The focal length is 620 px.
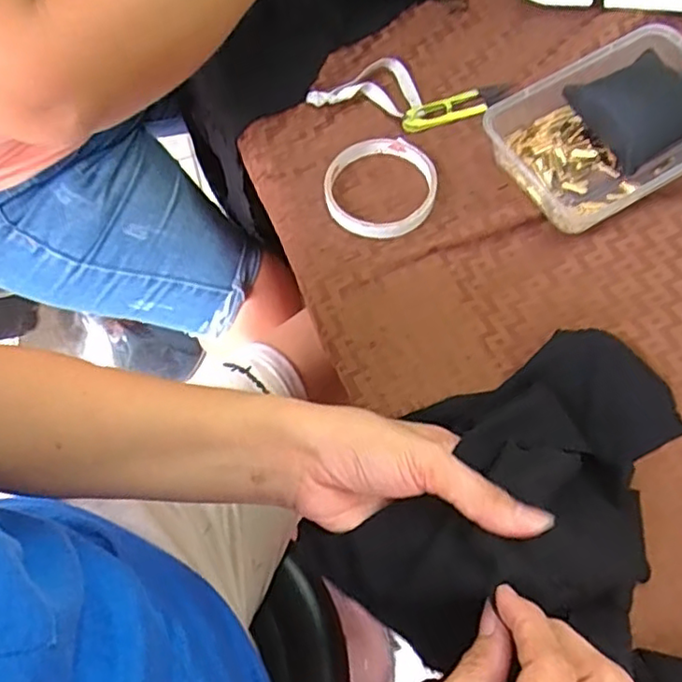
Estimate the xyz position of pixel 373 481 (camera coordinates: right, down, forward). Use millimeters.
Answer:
(15, 67, 296)

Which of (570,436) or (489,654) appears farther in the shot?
(570,436)

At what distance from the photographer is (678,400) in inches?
16.20

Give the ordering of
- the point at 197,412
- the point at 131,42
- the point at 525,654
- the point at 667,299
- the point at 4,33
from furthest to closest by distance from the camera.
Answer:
1. the point at 667,299
2. the point at 131,42
3. the point at 4,33
4. the point at 197,412
5. the point at 525,654

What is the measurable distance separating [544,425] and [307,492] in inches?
5.86

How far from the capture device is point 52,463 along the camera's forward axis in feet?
1.06

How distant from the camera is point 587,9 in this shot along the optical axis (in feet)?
1.74

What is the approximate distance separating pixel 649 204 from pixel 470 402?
22.1cm

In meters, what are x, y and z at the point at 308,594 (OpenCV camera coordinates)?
(-0.031, 0.241, 0.587)

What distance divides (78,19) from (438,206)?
266 mm

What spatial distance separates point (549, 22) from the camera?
0.53 m

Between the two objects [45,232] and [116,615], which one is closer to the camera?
[116,615]

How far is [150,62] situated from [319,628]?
1.629ft

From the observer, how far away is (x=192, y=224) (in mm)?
686

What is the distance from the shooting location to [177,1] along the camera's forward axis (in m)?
0.40

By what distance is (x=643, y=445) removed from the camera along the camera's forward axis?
1.306 feet

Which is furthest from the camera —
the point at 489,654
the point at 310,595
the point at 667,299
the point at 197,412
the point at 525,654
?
the point at 310,595

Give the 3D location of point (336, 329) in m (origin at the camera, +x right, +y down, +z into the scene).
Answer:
(-0.003, -0.008, 0.433)

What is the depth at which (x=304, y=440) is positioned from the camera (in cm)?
30.3

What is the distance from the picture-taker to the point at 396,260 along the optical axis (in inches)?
17.61

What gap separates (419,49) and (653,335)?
31.1 centimetres

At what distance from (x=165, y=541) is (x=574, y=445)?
30.3 cm

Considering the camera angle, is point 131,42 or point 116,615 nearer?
point 116,615
